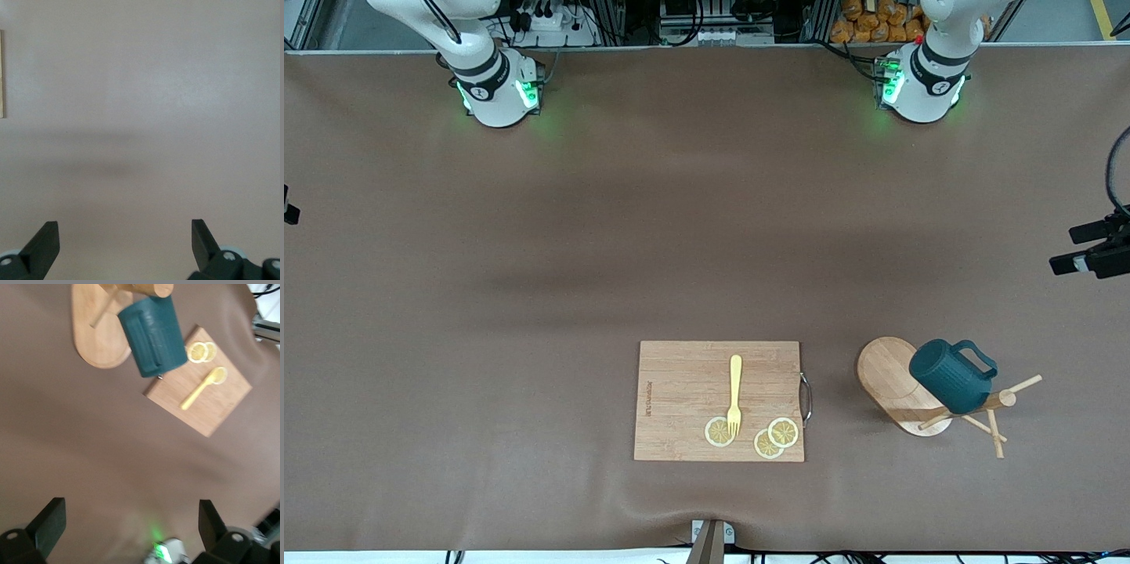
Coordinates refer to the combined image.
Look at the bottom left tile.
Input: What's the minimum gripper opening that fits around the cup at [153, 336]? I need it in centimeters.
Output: Around 7.3 cm
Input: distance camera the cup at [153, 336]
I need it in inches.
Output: Around 11.6 in
